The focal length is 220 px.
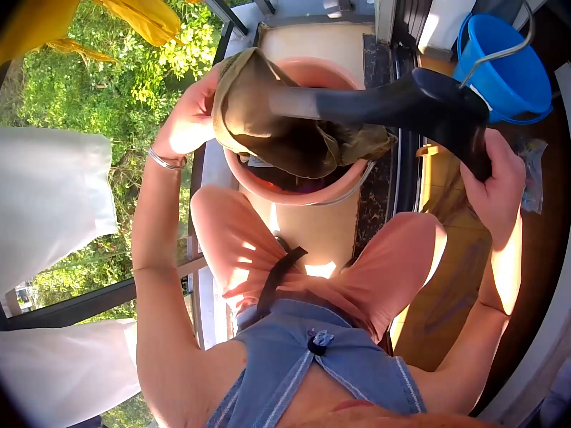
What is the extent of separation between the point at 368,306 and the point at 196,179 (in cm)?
58.4

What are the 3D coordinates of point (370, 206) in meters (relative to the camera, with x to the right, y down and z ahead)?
(0.269, -0.024, 0.663)

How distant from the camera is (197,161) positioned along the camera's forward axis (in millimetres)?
621

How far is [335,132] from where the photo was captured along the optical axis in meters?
0.382

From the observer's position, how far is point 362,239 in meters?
0.678

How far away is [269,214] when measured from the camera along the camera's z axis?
30.58 inches

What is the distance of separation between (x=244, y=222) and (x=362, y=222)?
0.380m

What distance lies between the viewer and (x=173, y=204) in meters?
0.252

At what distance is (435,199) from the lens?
23.35 inches

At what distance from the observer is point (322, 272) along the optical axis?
727 millimetres

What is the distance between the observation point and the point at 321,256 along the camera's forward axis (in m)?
0.761

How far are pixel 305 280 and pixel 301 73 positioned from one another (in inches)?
17.48

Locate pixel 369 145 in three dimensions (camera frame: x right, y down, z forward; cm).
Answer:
(14.8, -11.9, 35.5)

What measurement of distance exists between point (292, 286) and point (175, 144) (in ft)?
1.182

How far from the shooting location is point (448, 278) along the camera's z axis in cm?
60.4

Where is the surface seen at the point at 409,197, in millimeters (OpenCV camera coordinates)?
(379, -49, 600)
